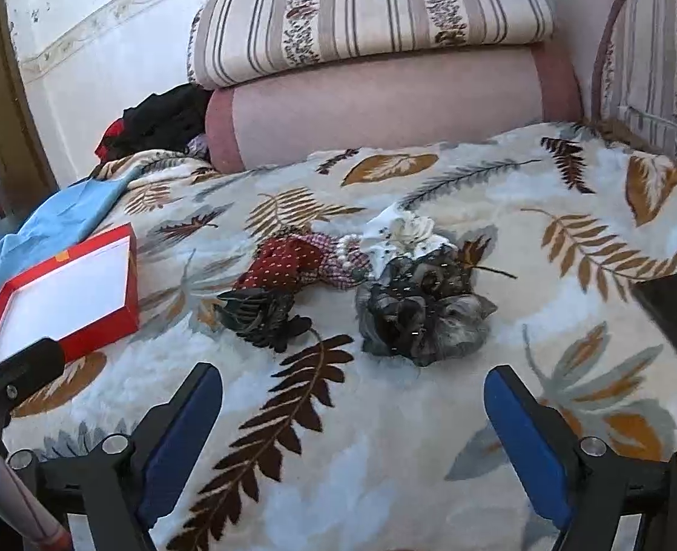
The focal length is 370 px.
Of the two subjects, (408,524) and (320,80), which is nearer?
(408,524)

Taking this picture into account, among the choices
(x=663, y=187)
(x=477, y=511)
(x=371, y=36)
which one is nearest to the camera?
(x=477, y=511)

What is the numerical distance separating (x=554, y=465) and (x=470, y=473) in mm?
133

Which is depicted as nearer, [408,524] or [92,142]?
[408,524]

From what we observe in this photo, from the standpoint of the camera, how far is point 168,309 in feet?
1.20

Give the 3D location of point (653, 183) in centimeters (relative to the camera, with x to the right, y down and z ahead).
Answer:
(38.4, -11.0, 32.5)

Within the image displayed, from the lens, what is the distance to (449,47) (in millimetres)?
582

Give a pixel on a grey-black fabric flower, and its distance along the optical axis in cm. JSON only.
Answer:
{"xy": [422, 311], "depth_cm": 22.8}

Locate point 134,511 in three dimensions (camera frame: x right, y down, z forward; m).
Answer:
(-0.040, 0.046, 0.054)

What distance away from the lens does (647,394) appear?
0.17m

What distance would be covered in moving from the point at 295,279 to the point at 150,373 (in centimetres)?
15.3

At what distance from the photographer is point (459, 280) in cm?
26.0

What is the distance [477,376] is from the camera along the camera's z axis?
227mm

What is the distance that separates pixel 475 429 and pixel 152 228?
55.4 cm

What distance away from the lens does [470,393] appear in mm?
218

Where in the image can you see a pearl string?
(344, 253)

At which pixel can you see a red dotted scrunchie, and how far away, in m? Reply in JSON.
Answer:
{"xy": [286, 263], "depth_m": 0.298}

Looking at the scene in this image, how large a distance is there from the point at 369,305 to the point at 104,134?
1176mm

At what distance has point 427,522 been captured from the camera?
16.1 centimetres

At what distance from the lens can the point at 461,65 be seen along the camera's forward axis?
23.13 inches

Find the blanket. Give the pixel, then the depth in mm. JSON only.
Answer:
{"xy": [372, 483], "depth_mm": 185}
